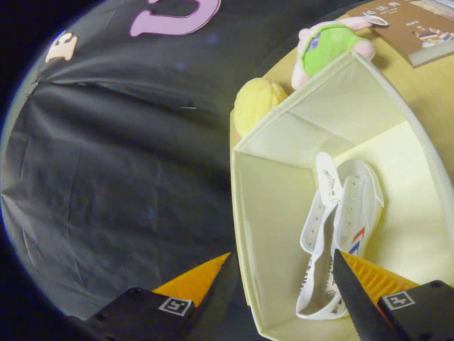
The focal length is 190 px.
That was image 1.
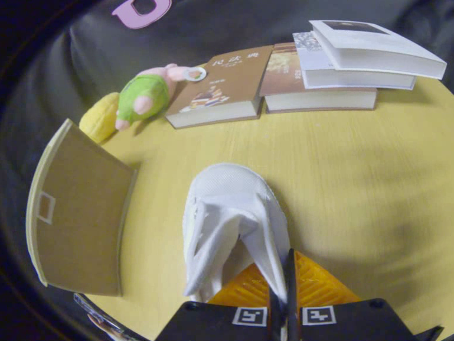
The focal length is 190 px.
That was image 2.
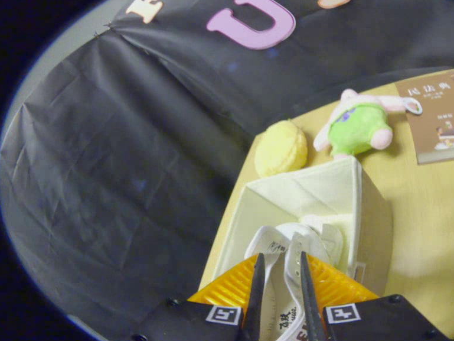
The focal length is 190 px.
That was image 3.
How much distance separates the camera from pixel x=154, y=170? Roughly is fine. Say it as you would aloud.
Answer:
seventy-six centimetres
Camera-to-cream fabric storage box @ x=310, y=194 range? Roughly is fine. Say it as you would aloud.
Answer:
twenty-six centimetres
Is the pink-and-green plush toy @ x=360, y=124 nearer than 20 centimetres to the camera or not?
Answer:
no
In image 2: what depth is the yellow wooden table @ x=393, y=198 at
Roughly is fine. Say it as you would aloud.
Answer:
fourteen centimetres
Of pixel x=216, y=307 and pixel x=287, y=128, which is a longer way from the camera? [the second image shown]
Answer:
pixel x=287, y=128
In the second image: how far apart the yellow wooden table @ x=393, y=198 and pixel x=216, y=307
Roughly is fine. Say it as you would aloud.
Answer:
twenty centimetres
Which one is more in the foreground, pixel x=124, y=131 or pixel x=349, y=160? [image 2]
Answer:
pixel x=349, y=160
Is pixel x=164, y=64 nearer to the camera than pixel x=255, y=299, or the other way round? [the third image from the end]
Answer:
pixel x=255, y=299
